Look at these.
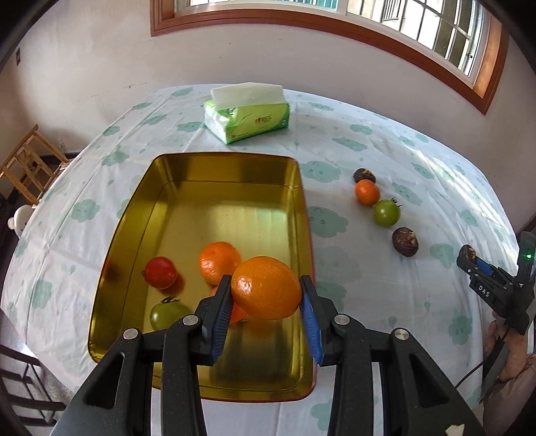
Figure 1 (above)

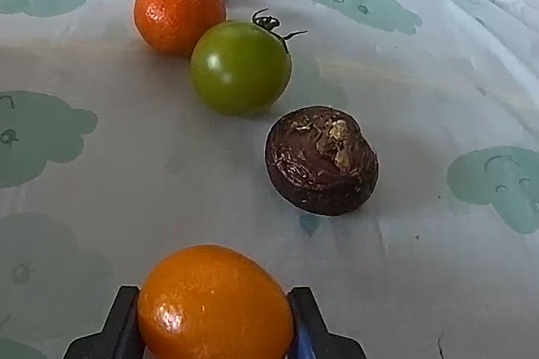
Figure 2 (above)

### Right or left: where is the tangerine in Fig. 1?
right

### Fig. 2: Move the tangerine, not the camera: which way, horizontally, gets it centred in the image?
right

